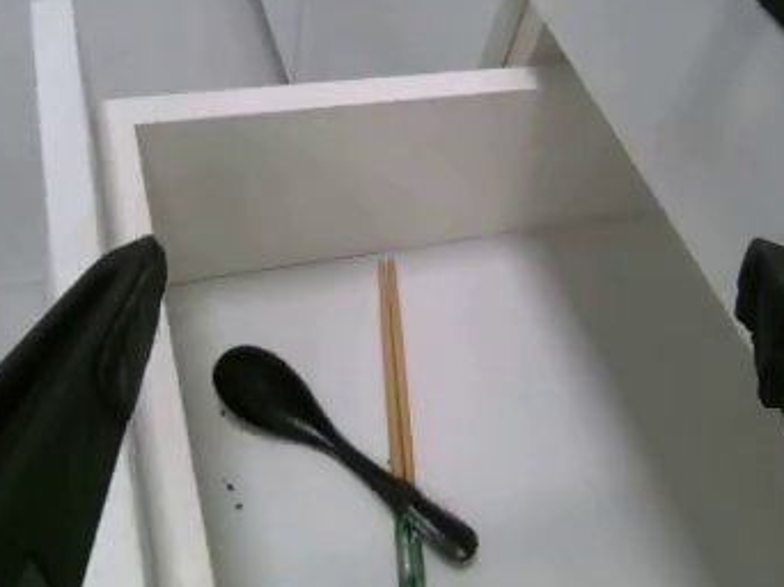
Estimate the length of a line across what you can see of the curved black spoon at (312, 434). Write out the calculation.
Physical span ≈ 16.9 cm
Opposite edges: (222, 355), (457, 563)
Apparent span = √((457 - 222)² + (563 - 355)²) = 314 px
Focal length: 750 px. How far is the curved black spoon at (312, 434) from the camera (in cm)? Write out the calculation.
Depth = focal length · physical span / apparent span = 750 · 16.9 / 314 = 40.4 cm
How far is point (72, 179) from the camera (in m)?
0.27
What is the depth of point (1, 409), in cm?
8.5
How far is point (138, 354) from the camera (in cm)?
11.1
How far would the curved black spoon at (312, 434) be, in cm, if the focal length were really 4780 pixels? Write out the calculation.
Depth = focal length · physical span / apparent span = 4780 · 16.9 / 314 = 257.3 cm
